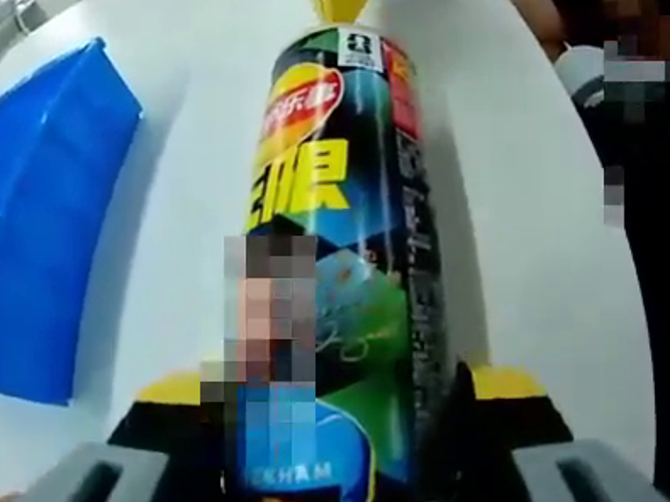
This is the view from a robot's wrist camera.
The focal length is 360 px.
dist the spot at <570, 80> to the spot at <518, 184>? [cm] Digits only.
28.8
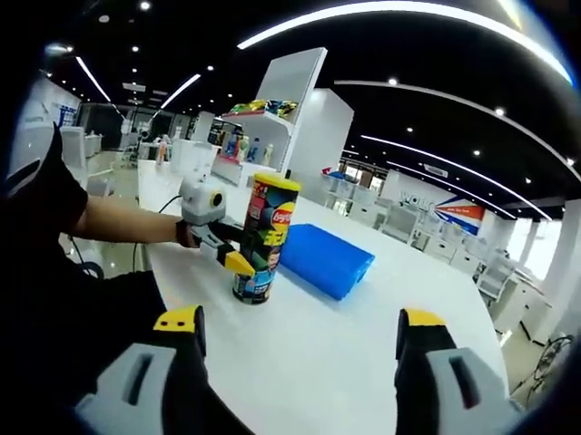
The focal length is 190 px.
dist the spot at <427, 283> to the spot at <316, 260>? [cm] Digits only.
49.2
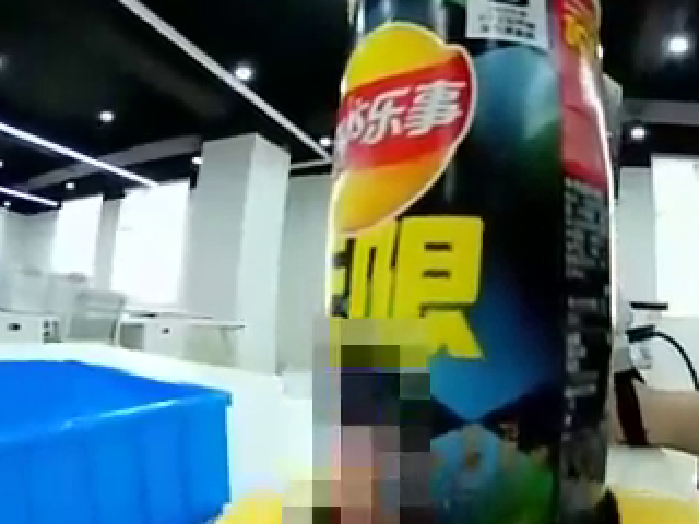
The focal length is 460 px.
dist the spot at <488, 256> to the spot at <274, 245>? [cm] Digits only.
493.2
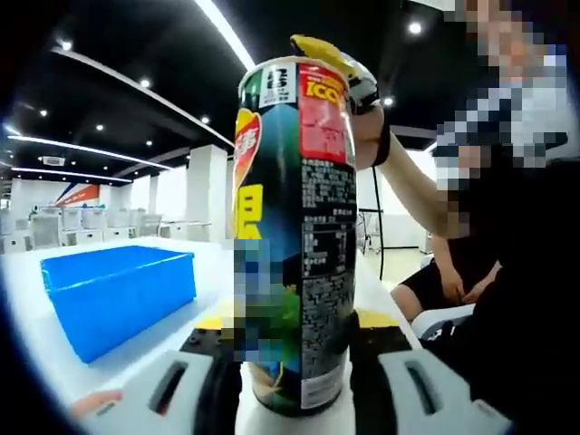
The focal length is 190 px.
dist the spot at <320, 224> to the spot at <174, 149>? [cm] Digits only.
578.3
